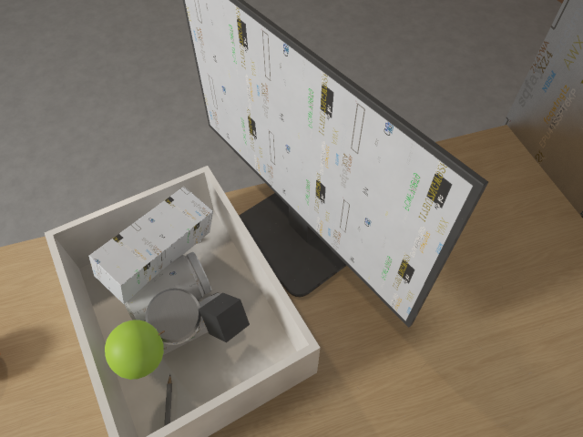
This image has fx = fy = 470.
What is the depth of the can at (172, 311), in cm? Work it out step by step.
Actual size ≈ 8.5 cm
Opposite edges: (158, 294), (192, 336)
Size in the image = √((192 - 158)² + (336 - 294)²) = 54 px
Depth = focal length · actual size / size in the image = 470 · 8.5 / 54 = 74.0 cm
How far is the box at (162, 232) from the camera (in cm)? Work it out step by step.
Actual size ≈ 20.2 cm
Opposite edges: (102, 283), (200, 201)
Size in the image = √((200 - 102)² + (283 - 201)²) = 128 px
Depth = focal length · actual size / size in the image = 470 · 20.2 / 128 = 74.2 cm
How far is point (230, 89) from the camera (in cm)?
77.9
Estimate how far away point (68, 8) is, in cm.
290.2
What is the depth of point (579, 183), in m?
0.927
